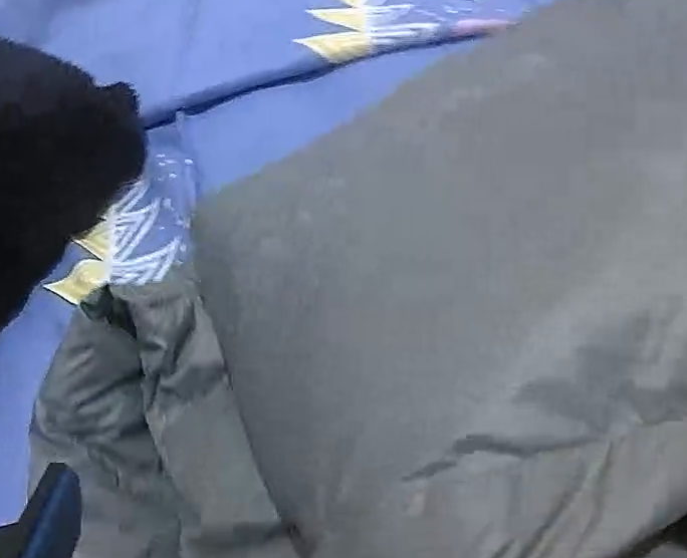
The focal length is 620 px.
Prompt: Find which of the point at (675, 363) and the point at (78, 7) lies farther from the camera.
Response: the point at (78, 7)

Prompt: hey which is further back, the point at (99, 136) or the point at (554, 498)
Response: the point at (99, 136)

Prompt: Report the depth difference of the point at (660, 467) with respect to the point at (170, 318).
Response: about -14.2 centimeters

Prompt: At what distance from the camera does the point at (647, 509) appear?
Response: about 7.4 centimeters

